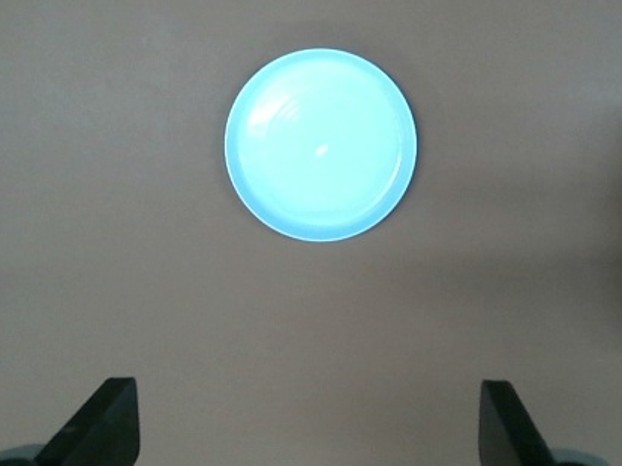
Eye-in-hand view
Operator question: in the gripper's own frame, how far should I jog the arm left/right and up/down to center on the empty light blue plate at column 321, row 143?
0.013 m to the left and 0.076 m up
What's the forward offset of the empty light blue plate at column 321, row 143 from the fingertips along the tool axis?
0.415 m
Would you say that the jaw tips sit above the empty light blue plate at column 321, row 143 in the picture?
no
